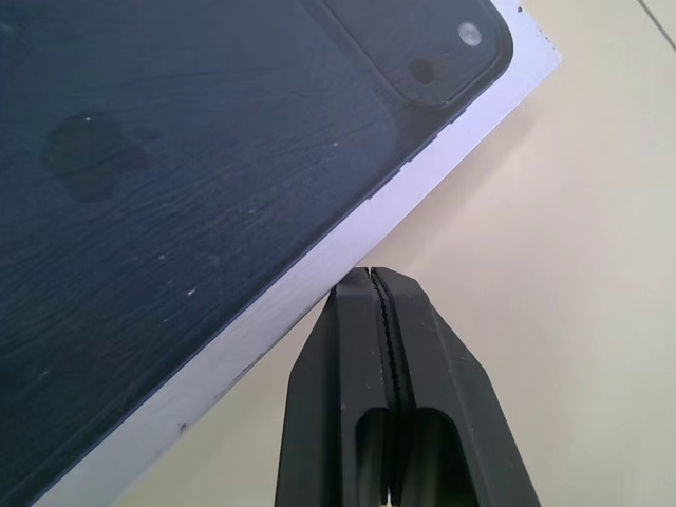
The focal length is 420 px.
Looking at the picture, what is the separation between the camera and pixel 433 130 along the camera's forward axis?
0.10 meters

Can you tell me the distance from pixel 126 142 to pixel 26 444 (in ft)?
0.19

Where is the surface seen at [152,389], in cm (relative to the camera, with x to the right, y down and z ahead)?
(-3.3, 2.5, 7.7)

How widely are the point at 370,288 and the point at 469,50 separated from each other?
7.0 centimetres

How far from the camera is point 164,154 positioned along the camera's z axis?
0.09 metres

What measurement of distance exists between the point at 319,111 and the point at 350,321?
5.0 cm

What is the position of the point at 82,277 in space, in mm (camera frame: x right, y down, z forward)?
(-47, 5, 77)

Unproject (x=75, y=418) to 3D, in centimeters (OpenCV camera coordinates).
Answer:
(-4.6, 3.0, 7.4)

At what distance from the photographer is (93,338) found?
0.08 m

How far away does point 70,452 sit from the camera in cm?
7.3

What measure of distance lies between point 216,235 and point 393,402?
0.157ft

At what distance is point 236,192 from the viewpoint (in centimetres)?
8.7

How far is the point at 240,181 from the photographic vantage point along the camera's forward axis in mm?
88

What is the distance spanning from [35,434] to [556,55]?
5.88 inches

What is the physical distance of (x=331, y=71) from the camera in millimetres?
98

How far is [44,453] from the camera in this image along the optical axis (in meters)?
0.07

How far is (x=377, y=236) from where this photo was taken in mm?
94
